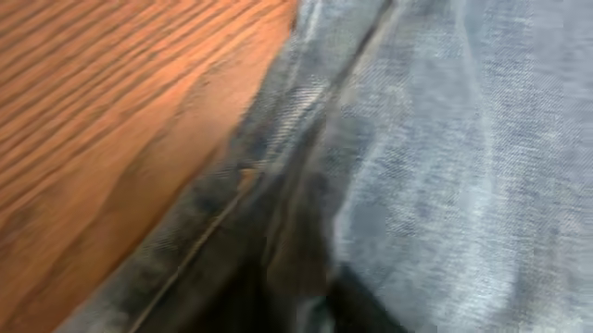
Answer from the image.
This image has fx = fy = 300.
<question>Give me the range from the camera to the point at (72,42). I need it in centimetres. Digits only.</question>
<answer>10.4</answer>
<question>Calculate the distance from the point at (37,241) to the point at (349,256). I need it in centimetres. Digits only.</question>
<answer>11.0</answer>
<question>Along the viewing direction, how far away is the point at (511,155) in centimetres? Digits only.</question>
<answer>13.1</answer>
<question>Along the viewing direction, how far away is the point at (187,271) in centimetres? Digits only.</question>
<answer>10.6</answer>
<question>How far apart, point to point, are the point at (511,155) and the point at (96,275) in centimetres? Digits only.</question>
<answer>17.1</answer>
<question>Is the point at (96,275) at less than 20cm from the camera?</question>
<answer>yes</answer>
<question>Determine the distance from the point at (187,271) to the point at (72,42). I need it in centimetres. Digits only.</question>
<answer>9.0</answer>
